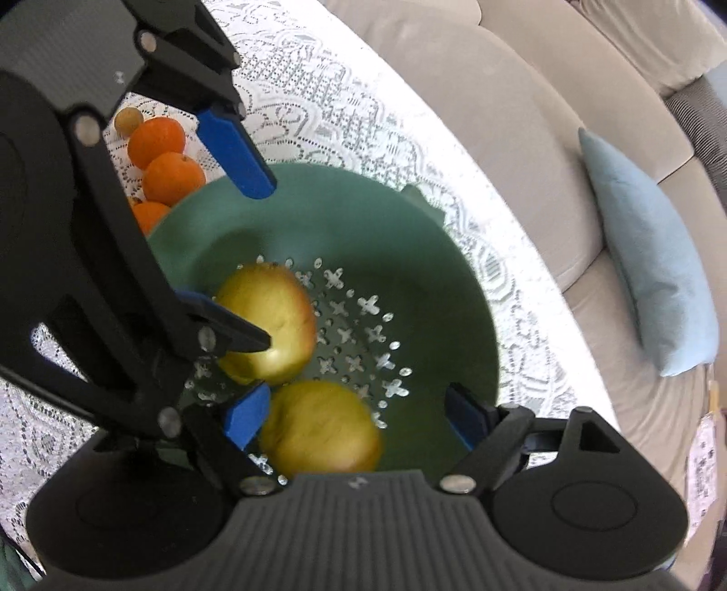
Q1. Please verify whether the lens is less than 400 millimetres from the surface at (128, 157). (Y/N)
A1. Y

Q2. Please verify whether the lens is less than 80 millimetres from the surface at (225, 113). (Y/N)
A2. N

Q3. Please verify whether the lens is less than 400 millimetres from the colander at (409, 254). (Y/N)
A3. Y

